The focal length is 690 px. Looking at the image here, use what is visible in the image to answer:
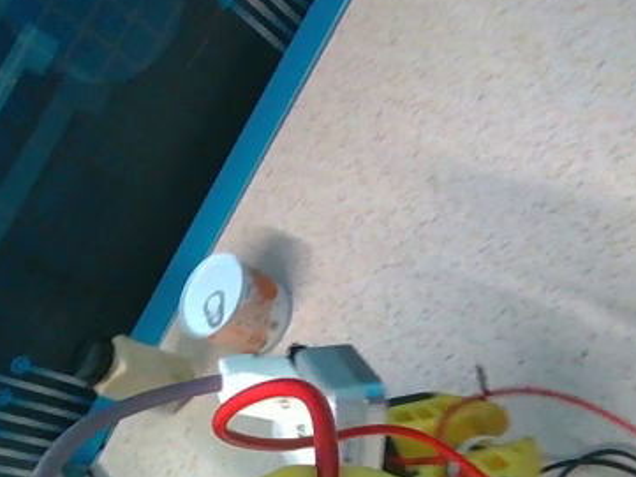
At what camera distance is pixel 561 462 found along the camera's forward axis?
1.320 feet

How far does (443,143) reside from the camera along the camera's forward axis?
1.853ft

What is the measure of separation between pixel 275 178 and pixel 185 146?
0.382 ft

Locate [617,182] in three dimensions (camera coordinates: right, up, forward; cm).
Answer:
(19.8, 3.7, 45.3)

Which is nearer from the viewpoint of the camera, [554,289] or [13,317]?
[554,289]

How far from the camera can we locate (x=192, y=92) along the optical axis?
0.72 meters

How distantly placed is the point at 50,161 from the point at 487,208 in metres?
0.40

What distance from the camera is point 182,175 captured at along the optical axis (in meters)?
0.74

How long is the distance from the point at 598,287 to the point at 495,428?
0.15 meters

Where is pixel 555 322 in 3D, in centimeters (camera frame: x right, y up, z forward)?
(15.3, -5.4, 44.1)

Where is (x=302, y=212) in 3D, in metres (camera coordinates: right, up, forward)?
(-0.015, 0.024, 0.641)

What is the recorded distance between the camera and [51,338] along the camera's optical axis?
697mm

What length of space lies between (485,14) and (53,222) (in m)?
0.44

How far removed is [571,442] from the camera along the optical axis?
404mm

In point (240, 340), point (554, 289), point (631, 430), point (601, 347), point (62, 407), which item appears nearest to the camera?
point (631, 430)

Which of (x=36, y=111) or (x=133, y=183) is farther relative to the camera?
(x=133, y=183)

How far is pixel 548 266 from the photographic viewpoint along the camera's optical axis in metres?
0.46

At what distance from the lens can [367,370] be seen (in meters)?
0.27

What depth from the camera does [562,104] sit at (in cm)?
50.5

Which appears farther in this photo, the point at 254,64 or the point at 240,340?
the point at 254,64

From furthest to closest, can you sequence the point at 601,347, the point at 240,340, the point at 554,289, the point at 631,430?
the point at 240,340
the point at 554,289
the point at 601,347
the point at 631,430

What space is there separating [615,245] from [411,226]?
16.2 centimetres

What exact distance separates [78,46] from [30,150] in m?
0.10
